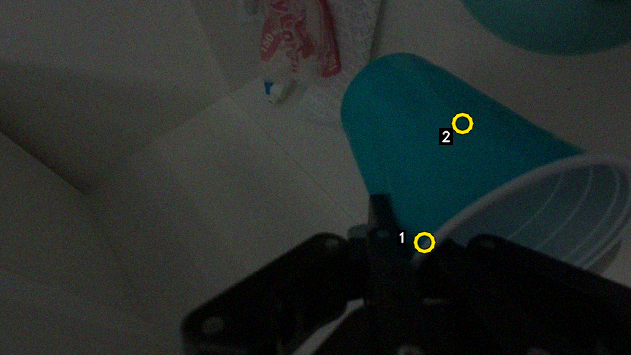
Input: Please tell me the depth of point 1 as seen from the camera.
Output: 12.0 cm
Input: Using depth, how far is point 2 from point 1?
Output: 4.7 cm
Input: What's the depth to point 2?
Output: 13.3 cm
